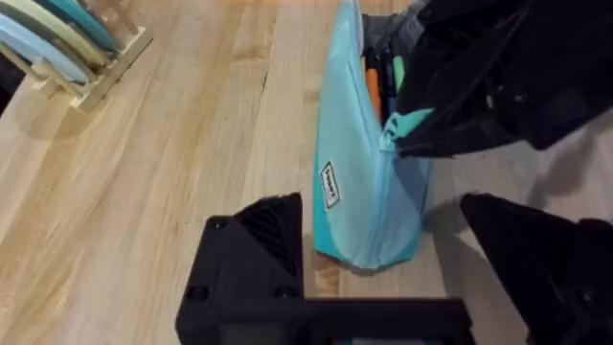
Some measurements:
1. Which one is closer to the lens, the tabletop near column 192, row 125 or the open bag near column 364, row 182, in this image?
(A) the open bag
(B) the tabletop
A
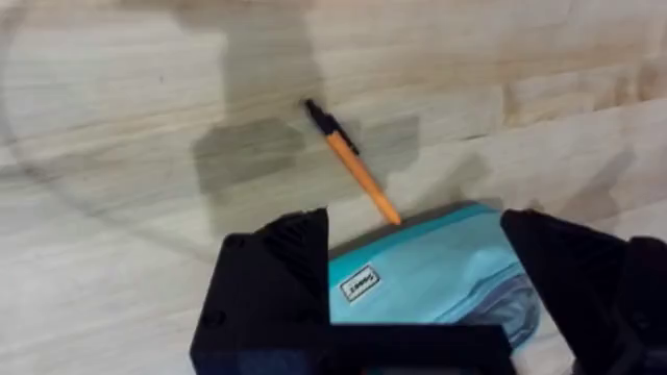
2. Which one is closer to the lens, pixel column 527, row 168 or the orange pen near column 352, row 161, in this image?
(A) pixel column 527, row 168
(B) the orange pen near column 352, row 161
B
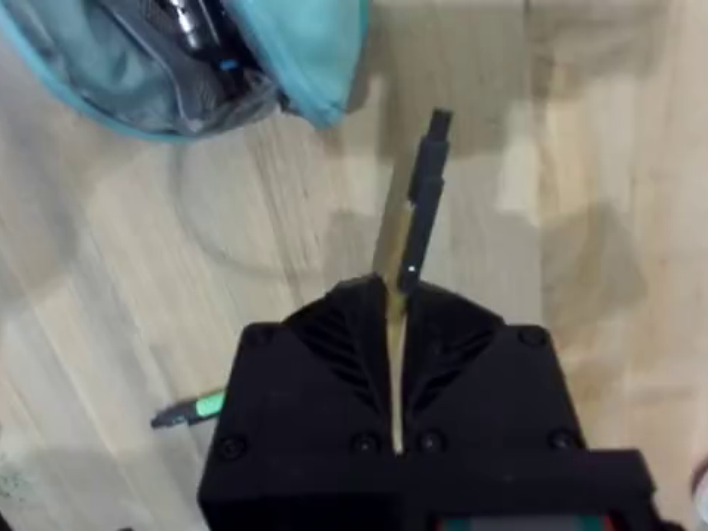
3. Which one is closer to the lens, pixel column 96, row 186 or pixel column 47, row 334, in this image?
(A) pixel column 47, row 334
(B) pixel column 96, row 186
B
